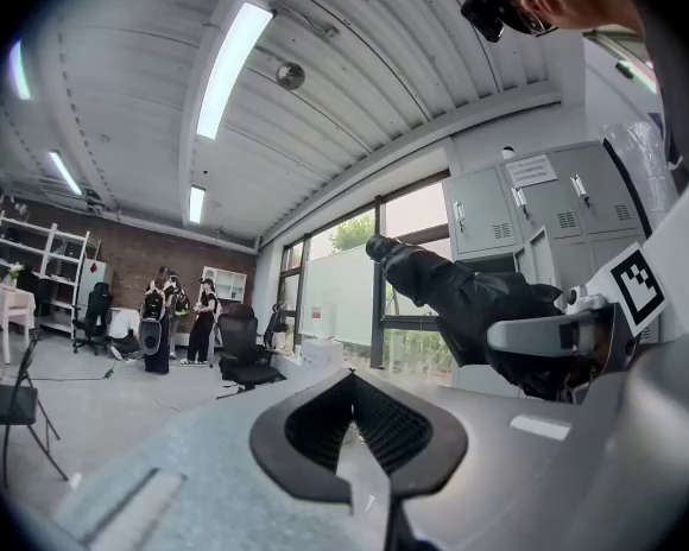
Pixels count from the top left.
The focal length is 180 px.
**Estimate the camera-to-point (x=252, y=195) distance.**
roughly 2.63 m

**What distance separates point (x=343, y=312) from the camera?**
roughly 2.29 m

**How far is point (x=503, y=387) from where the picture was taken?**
roughly 0.48 m

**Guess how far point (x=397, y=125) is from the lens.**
roughly 1.46 m

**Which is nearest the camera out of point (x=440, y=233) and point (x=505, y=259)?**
point (x=505, y=259)

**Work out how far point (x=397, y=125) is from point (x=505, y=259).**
roughly 1.68 m

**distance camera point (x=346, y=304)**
roughly 2.29 m

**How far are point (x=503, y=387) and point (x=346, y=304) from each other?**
roughly 1.90 m

